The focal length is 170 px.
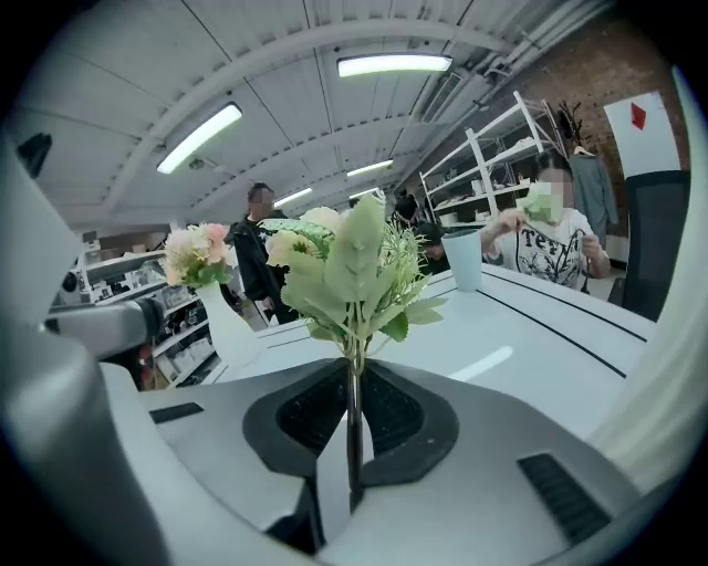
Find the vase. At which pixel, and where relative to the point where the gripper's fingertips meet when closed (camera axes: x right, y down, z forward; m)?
(229, 326), offset (-0.265, 0.057, 0.204)

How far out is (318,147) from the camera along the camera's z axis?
8.615ft

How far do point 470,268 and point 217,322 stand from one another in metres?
0.55

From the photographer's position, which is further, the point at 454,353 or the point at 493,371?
the point at 454,353

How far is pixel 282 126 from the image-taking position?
6.007 ft

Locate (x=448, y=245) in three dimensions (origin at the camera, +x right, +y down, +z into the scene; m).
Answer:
(0.193, -0.062, 0.313)

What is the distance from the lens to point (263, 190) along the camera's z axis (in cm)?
105.8

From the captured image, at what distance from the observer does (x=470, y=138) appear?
164.4 cm

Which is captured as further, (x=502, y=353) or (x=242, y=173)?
(x=242, y=173)

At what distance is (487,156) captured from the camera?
197.3 cm

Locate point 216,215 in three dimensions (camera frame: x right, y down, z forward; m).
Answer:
(-3.578, -1.597, 3.495)

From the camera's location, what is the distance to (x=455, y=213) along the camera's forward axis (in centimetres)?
303.6

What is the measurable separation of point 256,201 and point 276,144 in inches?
81.64

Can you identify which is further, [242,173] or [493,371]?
[242,173]

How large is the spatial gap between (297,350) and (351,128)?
11.232 ft

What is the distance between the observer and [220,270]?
0.28 m

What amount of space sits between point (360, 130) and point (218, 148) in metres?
2.33

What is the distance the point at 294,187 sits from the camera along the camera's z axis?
413.0 centimetres
